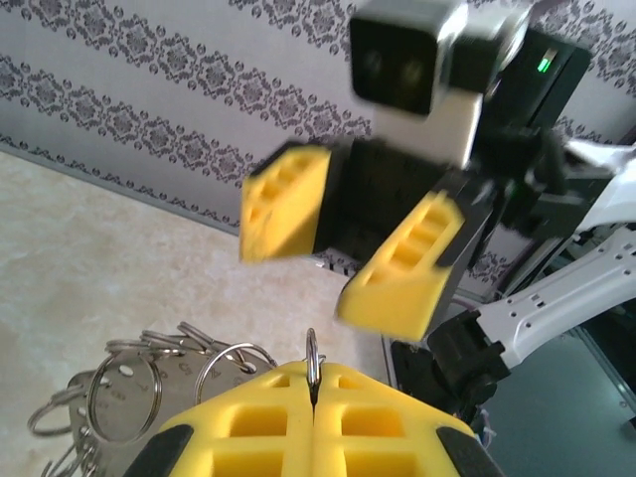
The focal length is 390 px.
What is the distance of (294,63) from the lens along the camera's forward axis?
22.73 inches

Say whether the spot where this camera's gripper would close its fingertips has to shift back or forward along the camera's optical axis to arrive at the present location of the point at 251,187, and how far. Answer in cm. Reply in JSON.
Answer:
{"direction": "forward", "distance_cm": 7.8}

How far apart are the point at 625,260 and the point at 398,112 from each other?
356 millimetres

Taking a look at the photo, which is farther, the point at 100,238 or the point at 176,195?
the point at 176,195

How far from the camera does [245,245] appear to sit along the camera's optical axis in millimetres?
159

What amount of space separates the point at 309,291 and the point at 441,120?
0.464 meters

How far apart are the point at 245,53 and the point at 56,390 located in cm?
48.7

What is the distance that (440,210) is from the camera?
0.509 ft

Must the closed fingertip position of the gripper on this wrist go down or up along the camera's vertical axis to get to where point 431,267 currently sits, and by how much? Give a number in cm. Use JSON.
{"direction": "up", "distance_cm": 2.5}

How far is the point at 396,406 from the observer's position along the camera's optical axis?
71 mm

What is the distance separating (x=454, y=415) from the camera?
484mm

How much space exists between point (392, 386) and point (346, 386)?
0.483 m

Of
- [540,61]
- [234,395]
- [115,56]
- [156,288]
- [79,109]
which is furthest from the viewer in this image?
[79,109]

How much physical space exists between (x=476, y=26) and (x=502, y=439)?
0.567 m

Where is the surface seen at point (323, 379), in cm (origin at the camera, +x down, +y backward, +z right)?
(2.9, -8.1, 0.3)

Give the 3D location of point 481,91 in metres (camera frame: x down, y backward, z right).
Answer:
(-0.061, -0.157, 0.069)

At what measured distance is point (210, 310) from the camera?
1.654 feet

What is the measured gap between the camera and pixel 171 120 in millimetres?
631

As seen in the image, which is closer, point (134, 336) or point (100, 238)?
point (134, 336)

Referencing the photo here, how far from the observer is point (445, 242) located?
0.143 metres

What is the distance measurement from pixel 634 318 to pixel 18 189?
3.737 metres

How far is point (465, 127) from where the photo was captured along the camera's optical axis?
169 mm

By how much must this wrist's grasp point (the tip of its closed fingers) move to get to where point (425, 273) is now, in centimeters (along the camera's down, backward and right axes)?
(-2.3, -4.0, 3.8)

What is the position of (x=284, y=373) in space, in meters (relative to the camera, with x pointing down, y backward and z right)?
(0.028, -0.084, -0.006)

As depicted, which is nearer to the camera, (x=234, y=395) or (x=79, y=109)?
(x=234, y=395)

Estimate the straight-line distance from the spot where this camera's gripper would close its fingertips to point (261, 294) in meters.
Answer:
0.478

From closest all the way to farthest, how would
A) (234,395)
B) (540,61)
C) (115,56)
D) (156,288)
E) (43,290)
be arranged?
1. (234,395)
2. (540,61)
3. (43,290)
4. (156,288)
5. (115,56)
